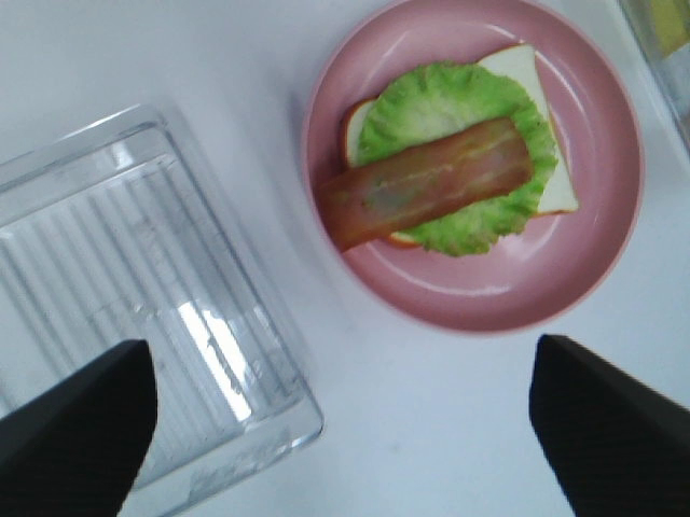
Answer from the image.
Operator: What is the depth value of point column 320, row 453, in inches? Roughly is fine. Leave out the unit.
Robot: 13
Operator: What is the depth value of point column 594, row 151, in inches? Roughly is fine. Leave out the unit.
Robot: 13
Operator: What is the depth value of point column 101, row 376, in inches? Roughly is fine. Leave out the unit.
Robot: 4
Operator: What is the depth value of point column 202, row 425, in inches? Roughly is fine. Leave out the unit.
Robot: 13
